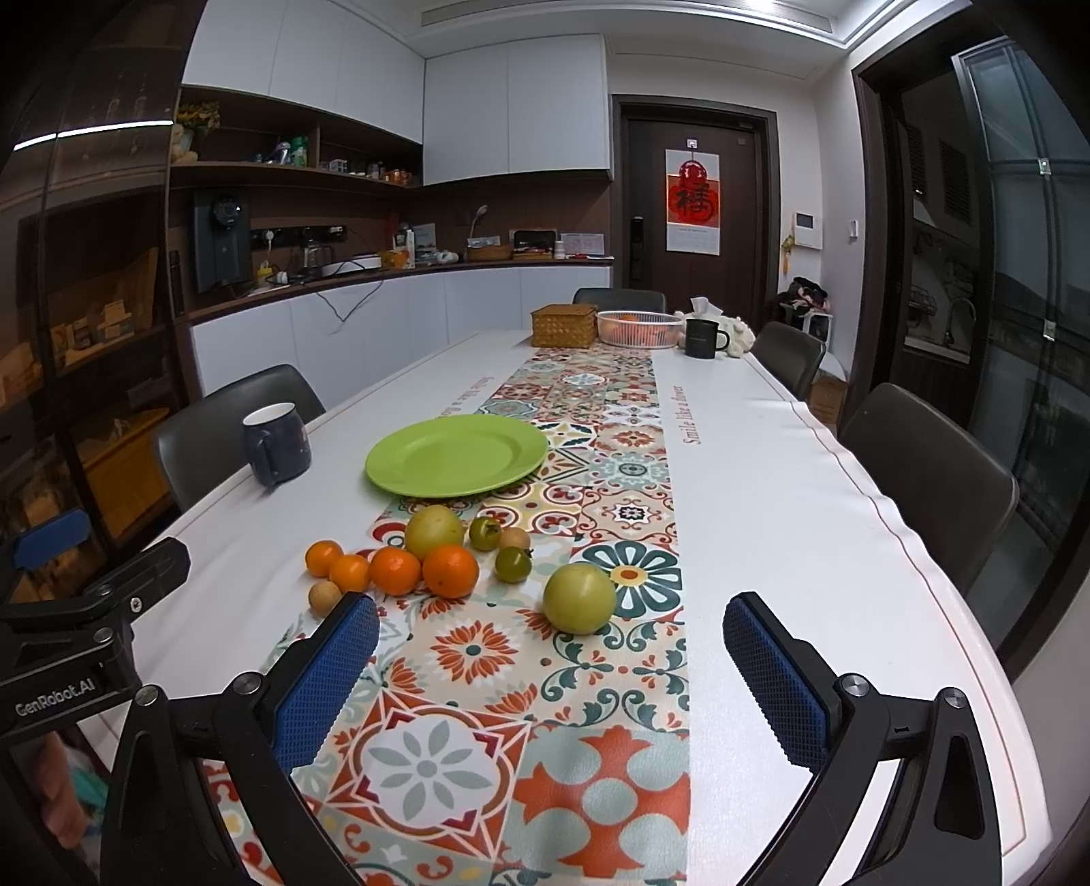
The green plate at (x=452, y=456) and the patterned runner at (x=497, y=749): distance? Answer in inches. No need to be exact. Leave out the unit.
15
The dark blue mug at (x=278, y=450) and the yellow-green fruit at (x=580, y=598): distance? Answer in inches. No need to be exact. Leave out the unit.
16
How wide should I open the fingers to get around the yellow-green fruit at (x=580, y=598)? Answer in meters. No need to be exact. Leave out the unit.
0.05
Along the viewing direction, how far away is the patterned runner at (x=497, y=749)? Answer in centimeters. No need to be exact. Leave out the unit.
19
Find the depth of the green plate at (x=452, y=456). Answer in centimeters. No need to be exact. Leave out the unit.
51
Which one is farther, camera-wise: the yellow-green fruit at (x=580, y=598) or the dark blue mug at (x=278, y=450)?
dark blue mug
